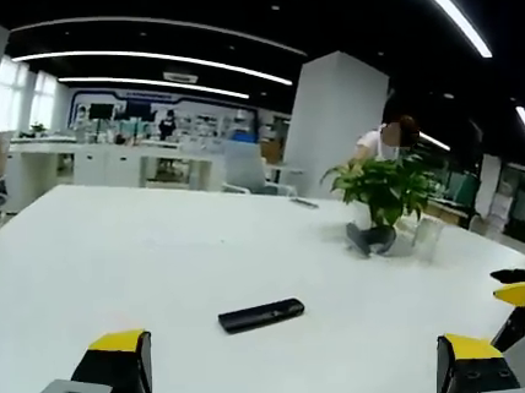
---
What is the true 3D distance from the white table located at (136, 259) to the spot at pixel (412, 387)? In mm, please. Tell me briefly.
Best guess: 538 mm.
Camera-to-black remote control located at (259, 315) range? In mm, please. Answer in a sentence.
The depth is 372 mm.
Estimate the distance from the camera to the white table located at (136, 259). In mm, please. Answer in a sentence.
It's about 486 mm away.
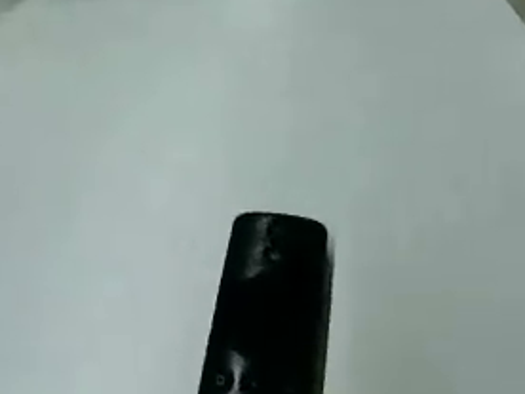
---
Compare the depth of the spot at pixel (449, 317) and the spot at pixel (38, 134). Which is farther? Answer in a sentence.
It would be the spot at pixel (38, 134).
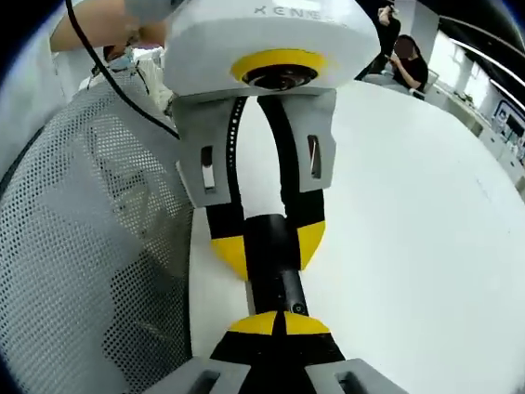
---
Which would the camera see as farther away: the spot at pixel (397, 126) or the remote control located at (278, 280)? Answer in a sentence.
The spot at pixel (397, 126) is more distant.
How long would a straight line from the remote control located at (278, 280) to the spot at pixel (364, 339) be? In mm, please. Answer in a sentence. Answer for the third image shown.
They're about 93 mm apart.
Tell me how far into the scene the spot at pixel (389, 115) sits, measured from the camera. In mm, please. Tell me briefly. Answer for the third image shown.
Depth: 388 mm.
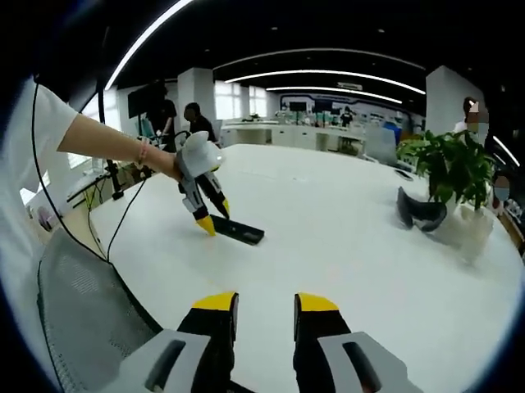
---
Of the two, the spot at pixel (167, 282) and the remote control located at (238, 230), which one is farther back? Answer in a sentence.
It would be the remote control located at (238, 230).
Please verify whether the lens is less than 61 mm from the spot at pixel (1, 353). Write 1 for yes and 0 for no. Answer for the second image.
0
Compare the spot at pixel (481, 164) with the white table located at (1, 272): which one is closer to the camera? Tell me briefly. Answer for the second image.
Closer: the white table located at (1, 272)
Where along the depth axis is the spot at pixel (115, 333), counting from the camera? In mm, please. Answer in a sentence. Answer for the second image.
It's roughly 146 mm from the lens.
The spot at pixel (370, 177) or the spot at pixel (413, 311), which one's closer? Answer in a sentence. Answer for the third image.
The spot at pixel (413, 311) is the nearer one.
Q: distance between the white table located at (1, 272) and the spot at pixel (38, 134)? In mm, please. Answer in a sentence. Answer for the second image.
They're about 94 mm apart.
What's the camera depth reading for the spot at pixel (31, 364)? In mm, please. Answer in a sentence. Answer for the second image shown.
The depth is 135 mm.
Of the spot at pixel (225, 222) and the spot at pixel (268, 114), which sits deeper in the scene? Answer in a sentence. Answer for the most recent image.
The spot at pixel (268, 114) lies farther out.
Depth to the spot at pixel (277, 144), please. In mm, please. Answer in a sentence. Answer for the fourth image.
The depth is 2542 mm.
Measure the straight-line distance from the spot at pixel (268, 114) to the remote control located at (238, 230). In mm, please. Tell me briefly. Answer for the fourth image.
Approximately 5069 mm.
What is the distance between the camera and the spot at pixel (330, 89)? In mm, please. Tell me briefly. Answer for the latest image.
Depth: 3636 mm.
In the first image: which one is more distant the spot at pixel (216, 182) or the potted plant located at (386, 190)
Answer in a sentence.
The spot at pixel (216, 182) is further.
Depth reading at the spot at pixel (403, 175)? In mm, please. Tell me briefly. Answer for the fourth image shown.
Roughly 718 mm from the viewpoint.
